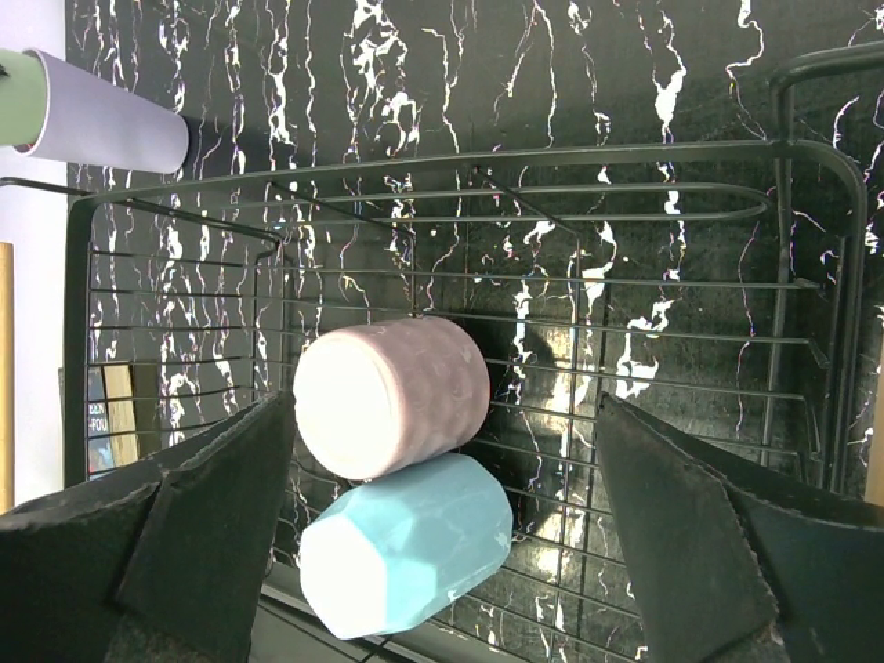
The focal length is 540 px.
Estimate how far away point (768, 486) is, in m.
0.083
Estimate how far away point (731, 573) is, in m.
0.077
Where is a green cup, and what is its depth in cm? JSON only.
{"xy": [22, 83], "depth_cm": 41.2}
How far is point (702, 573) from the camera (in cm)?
8.6
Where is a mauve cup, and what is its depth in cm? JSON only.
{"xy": [391, 394], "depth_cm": 27.1}
